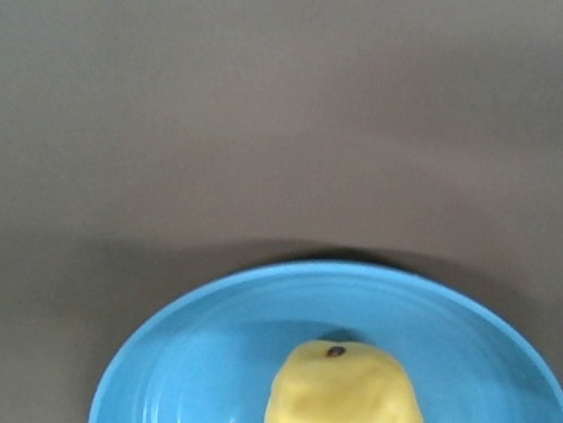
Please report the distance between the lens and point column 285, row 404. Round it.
Around 21 cm.
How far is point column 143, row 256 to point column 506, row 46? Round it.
Around 15 cm.
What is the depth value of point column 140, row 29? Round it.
Around 21 cm.
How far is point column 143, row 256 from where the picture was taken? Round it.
Around 25 cm.
